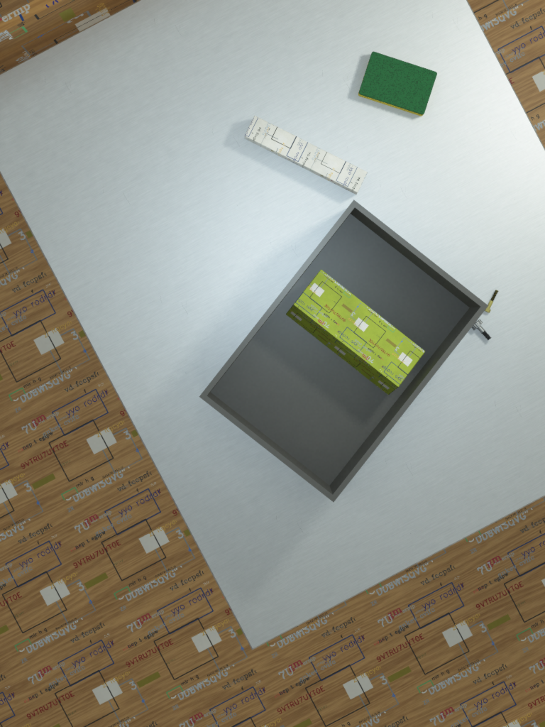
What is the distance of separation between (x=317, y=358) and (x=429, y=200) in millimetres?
311

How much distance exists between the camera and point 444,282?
3001mm

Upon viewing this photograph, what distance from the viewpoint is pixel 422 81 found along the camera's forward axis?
3067 mm

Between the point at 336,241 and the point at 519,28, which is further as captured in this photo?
the point at 519,28

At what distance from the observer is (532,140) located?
3.098 m

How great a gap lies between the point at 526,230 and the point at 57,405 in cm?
111.1

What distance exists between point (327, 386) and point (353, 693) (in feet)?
3.030

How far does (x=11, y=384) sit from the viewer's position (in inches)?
148.88

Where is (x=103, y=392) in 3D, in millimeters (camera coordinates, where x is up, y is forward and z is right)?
(-56, 3782, -331)

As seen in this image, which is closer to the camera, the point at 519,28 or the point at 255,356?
the point at 255,356

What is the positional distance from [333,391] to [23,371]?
35.23 inches

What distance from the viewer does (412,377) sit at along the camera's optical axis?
3103 millimetres

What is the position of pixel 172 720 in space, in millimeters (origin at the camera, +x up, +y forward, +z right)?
(-700, 3794, -197)

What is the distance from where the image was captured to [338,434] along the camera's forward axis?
3105 mm

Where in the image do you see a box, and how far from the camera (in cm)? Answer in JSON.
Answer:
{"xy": [355, 332], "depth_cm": 302.2}

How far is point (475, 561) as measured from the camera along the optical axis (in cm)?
378.8

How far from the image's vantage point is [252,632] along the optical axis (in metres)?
3.114
